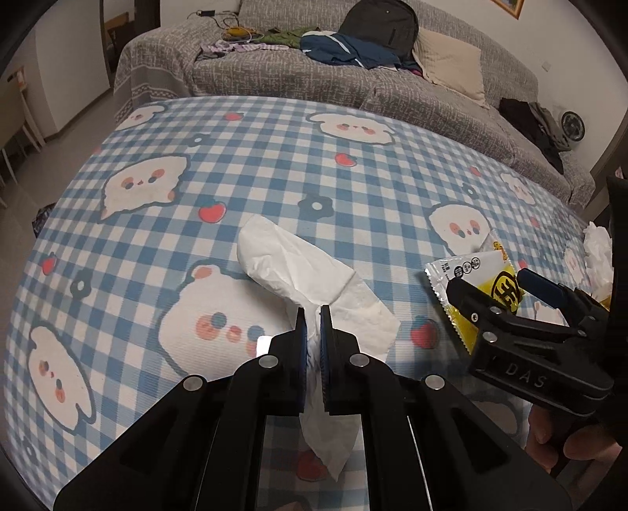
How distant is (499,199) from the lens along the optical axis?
267 millimetres

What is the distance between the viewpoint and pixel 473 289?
0.119 meters

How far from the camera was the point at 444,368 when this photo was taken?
0.466 feet

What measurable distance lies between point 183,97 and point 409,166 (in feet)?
2.600

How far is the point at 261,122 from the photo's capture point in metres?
0.259

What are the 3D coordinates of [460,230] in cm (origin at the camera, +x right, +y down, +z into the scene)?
(15.3, -2.8, 21.4)

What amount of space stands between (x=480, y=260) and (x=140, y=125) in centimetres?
43.7

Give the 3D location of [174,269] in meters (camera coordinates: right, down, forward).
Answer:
(-0.097, 0.008, 0.151)

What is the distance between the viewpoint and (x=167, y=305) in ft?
0.452

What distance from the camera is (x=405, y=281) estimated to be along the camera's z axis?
17.4 cm

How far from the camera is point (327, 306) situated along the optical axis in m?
0.119

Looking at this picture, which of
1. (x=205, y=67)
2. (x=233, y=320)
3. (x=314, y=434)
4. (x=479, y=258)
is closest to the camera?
(x=314, y=434)

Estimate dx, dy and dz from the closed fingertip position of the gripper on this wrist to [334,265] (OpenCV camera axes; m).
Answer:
(0.012, -0.031, 0.002)

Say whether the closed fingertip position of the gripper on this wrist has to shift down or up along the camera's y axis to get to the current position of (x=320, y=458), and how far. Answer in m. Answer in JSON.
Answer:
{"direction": "down", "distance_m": 0.074}

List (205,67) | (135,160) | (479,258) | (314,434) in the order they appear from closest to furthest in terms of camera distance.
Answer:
1. (314,434)
2. (479,258)
3. (135,160)
4. (205,67)

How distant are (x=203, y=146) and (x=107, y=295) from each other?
0.179m

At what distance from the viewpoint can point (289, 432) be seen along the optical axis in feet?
0.367

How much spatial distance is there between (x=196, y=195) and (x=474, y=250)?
0.269 metres

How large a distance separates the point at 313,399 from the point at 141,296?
0.429ft

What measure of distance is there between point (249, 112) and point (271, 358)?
0.306 m

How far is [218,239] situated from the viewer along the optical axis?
0.553 feet

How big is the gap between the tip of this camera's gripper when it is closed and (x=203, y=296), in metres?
0.073

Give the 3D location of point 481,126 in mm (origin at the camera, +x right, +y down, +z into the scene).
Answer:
(630, -491, 635)

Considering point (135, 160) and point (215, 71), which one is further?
point (215, 71)

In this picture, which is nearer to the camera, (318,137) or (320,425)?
(320,425)

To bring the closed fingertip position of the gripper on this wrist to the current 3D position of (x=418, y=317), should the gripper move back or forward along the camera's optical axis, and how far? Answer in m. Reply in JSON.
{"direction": "forward", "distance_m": 0.029}
